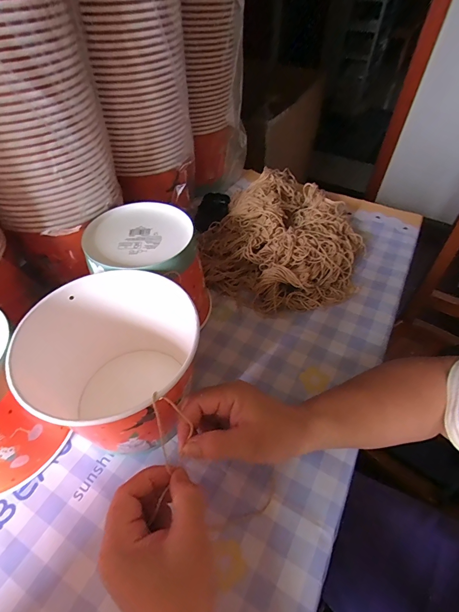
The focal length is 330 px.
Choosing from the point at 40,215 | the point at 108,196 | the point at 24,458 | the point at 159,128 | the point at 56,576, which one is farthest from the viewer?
the point at 159,128

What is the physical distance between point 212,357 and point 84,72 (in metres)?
0.356

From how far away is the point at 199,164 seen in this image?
659 millimetres

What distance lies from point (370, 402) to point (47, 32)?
1.497 feet

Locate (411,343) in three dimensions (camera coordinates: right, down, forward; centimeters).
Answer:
(52.7, 10.8, 94.2)

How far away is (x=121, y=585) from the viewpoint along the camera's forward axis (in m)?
0.210

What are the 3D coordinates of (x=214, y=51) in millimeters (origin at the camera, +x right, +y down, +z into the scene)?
(-25, -416, 534)

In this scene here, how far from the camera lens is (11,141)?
31.8cm

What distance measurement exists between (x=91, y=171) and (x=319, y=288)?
0.341 metres

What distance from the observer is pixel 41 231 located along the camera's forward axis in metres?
0.392

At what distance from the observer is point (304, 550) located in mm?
297

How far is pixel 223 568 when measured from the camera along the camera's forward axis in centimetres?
28.6

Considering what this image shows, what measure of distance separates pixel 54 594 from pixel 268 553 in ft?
0.608

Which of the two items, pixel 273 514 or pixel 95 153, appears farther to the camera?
pixel 95 153

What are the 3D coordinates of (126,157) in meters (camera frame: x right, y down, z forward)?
(-0.145, -0.209, 0.460)

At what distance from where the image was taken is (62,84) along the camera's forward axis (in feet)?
1.044

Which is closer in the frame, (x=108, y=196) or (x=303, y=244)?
(x=108, y=196)

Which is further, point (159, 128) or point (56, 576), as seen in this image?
point (159, 128)

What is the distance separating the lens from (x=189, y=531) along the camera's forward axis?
22.9cm

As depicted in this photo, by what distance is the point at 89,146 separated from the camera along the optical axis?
0.366 meters

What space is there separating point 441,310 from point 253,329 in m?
0.620

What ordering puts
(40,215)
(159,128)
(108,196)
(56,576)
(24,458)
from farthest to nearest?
(159,128), (108,196), (40,215), (24,458), (56,576)

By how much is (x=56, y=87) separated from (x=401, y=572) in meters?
0.657
